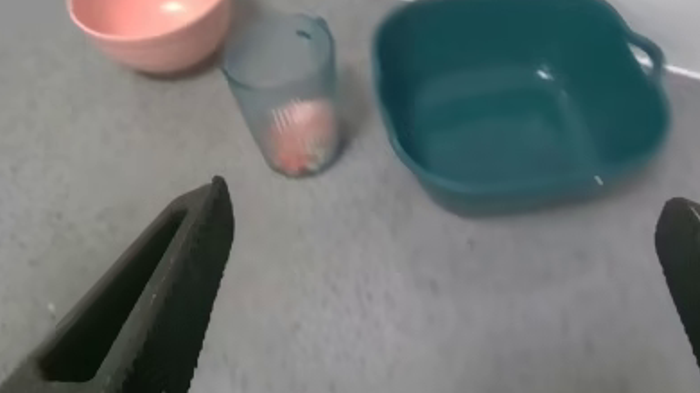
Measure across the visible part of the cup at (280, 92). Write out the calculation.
Physical size ≈ 7.6 cm
Edges: (233, 95), (336, 90)
Size in the image = √((336 − 233)² + (95 − 90)²) = 103 px
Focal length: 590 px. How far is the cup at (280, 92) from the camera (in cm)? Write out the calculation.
Distance from the camera = focal length × physical size / size in the image = 590 × 7.6 / 103 = 43.5 cm
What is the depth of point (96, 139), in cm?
54.0
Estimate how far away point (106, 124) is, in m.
0.55
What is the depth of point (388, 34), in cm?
48.6
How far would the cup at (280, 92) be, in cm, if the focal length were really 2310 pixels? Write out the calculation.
Distance from the camera = focal length × physical size / size in the image = 2310 × 7.6 / 103 = 170.4 cm
